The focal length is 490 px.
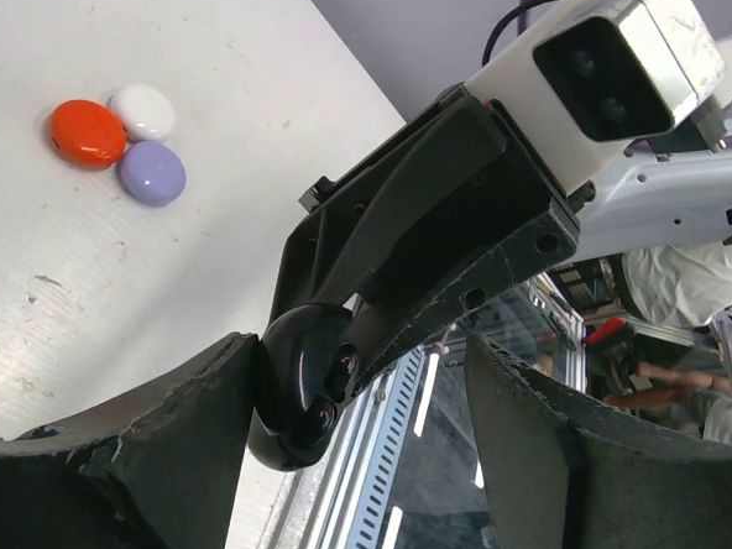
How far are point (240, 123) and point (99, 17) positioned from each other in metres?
0.14

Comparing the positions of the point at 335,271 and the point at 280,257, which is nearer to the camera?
the point at 335,271

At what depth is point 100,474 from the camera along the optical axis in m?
0.06

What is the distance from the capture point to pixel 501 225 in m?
0.18

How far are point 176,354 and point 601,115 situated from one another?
1.037 feet

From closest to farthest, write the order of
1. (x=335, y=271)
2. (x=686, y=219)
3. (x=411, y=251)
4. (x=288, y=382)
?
(x=288, y=382), (x=335, y=271), (x=411, y=251), (x=686, y=219)

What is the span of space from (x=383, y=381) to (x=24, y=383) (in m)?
0.33

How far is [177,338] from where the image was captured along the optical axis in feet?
1.19

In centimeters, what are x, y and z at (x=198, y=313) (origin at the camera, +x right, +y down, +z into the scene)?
(-13.3, 3.1, 38.1)

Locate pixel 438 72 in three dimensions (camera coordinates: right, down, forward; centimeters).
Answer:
(10.1, -28.1, 67.9)

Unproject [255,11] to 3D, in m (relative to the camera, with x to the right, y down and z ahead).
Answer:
(-0.121, -0.286, 0.528)

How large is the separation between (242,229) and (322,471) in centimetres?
22.9

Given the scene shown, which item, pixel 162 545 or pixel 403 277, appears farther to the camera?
pixel 403 277

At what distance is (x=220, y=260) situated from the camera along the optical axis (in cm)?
41.0

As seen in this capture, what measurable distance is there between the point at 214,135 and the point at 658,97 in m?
0.38

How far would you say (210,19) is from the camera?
1.566 feet

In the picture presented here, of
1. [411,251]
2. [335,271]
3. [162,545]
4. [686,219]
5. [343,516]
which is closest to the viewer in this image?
[162,545]

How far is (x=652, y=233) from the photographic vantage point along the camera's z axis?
1.338 feet

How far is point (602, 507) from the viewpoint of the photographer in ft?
0.20

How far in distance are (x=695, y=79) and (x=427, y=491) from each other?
484 mm

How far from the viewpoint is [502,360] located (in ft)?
0.38

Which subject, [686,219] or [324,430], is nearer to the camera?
[324,430]

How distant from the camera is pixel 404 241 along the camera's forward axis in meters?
0.20
